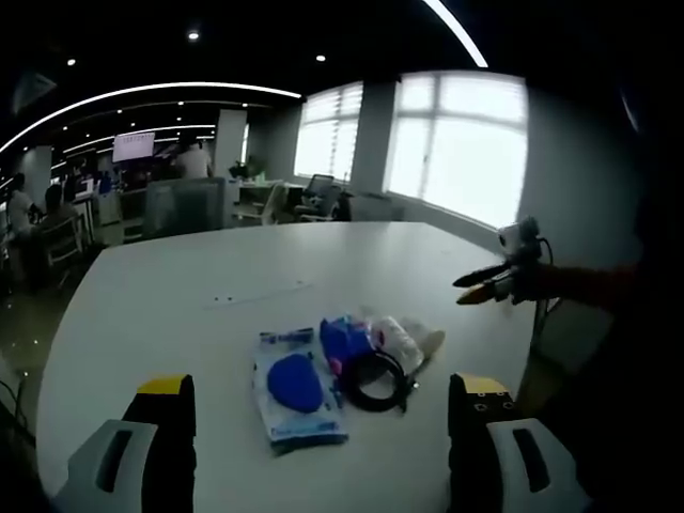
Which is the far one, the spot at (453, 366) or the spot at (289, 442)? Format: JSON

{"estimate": "spot at (453, 366)"}

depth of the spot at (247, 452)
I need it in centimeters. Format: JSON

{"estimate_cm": 20.9}

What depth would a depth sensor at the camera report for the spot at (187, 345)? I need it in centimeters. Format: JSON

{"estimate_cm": 35.1}

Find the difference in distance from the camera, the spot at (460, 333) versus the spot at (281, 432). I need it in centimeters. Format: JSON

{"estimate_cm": 22.1}

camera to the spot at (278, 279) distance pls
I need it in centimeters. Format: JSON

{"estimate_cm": 59.0}

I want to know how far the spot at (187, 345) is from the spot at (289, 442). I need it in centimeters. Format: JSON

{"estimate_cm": 26.5}

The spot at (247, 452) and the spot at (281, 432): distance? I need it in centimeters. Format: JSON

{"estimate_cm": 6.0}

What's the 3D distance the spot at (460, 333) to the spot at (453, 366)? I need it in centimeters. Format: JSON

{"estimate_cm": 10.9}

